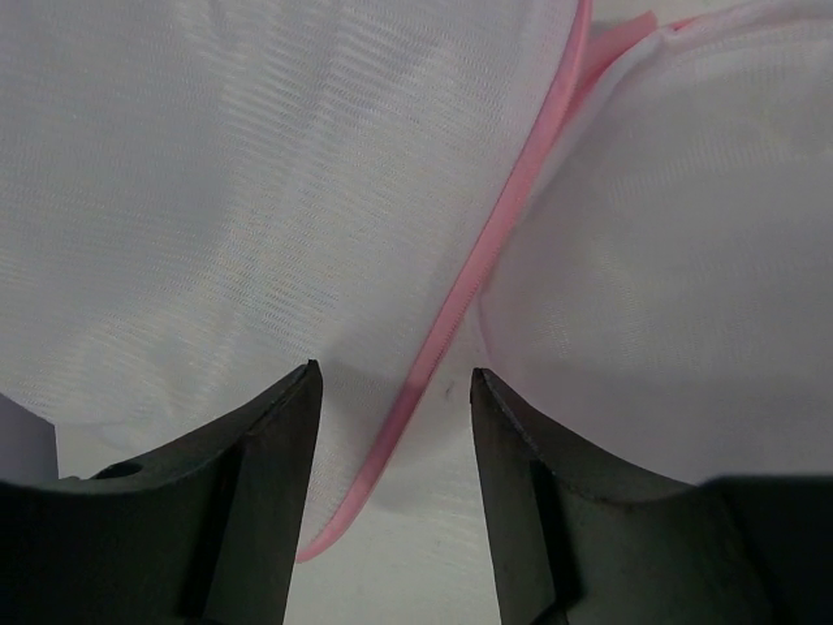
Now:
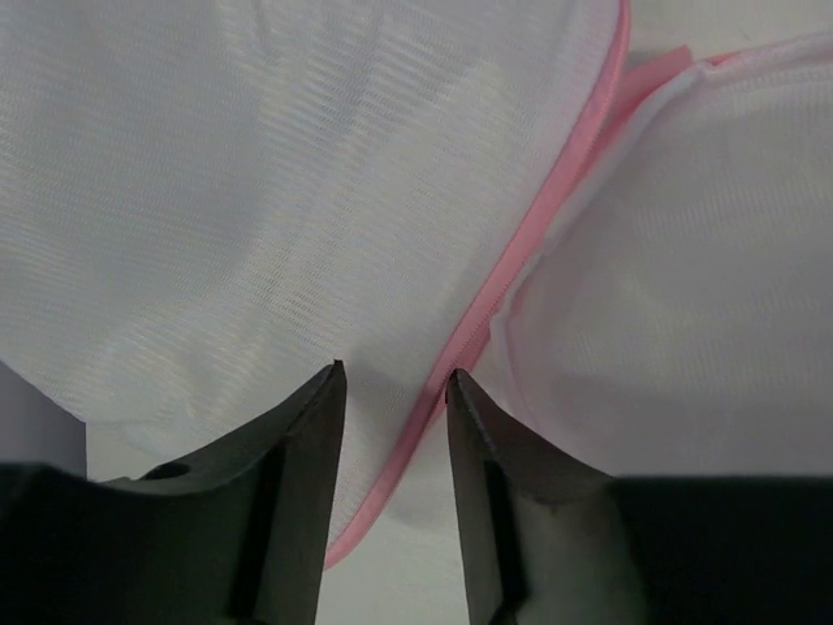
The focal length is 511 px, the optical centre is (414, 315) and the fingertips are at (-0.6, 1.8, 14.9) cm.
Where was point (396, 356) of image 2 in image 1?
[377, 347]
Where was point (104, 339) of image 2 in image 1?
[74, 341]
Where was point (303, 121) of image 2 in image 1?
[267, 108]
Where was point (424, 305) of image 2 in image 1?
[404, 292]
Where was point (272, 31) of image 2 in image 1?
[228, 15]
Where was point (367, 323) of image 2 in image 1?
[346, 312]
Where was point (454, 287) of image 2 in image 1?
[433, 272]
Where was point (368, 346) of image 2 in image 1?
[348, 337]
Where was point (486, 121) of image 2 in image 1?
[454, 102]
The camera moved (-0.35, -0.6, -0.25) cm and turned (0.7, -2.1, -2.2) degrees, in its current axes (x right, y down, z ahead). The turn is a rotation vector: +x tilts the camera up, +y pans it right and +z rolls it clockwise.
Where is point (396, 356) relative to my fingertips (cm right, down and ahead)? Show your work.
Match in image 1: (377, 347)
Lens distortion: small
With the camera's turn undone = (377, 347) rotated by (-0.7, 2.1, 2.2) degrees = (394, 352)
Parallax in y = 352 - 356 = -4 px, too small to triangulate
Depth ≈ 14.2 cm
Right of the camera = (x - centre x) · depth / focal length = (396 - 414) · 14.2 / 511 = -0.5 cm
Down from the camera = (y - centre y) · depth / focal length = (356 - 315) · 14.2 / 511 = 1.1 cm
From the fingertips = (right, down, depth) - fingertips = (-0.5, 1.1, 14.2) - (-0.6, 1.8, 14.9) = (0.1, -0.7, -0.7) cm
Would the fingertips close on that exact spot? yes
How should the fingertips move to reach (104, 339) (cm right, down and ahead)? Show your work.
Match in image 1: (74, 341)
Lens distortion: small
With the camera's turn undone = (74, 341) rotated by (-0.7, 2.1, 2.2) degrees = (99, 334)
Parallax in x = 99 - 104 = -5 px, too small to triangulate
Depth ≈ 15.3 cm
Right of the camera = (x - centre x) · depth / focal length = (104 - 414) · 15.3 / 511 = -9.3 cm
Down from the camera = (y - centre y) · depth / focal length = (339 - 315) · 15.3 / 511 = 0.7 cm
From the fingertips = (right, down, depth) - fingertips = (-9.3, 0.7, 15.3) - (-0.6, 1.8, 14.9) = (-8.7, -1.1, 0.4) cm
Would the fingertips close on that exact spot? no
